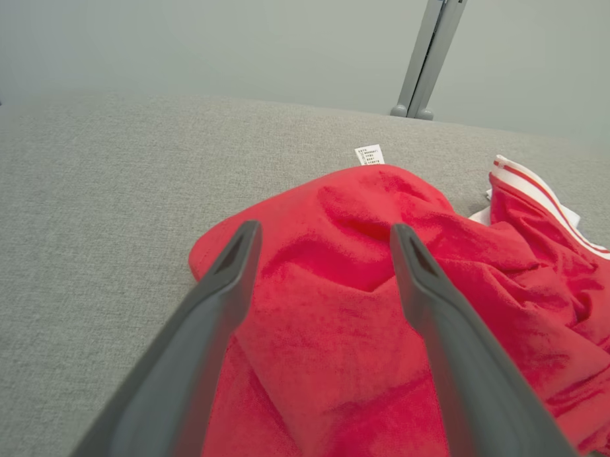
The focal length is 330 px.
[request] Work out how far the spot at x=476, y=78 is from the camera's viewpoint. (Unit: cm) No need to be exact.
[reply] roughly 70 centimetres
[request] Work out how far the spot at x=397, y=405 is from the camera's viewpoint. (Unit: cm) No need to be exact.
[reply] roughly 16 centimetres
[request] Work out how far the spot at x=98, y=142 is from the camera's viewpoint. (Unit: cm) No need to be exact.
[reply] roughly 30 centimetres
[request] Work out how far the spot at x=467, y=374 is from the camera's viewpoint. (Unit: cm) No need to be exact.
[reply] roughly 6 centimetres
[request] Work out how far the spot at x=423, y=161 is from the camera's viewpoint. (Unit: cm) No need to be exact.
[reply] roughly 33 centimetres
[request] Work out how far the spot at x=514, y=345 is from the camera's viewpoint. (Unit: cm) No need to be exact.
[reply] roughly 16 centimetres
